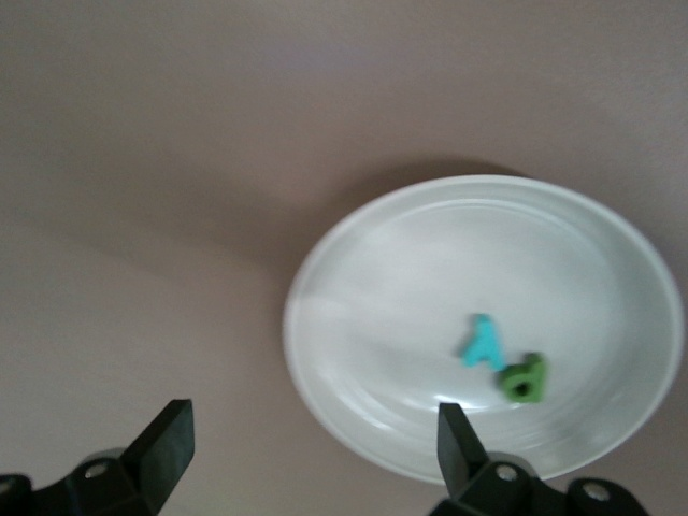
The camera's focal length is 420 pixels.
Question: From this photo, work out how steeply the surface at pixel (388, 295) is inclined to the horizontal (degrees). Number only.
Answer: 5

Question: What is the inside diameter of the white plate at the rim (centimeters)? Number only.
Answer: 18.9

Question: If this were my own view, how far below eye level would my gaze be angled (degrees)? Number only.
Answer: 64

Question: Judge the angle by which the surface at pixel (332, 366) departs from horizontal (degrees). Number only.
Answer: 24

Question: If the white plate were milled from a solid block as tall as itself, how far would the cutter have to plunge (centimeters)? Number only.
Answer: 2.0

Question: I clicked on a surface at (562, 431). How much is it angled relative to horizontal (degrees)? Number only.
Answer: 31

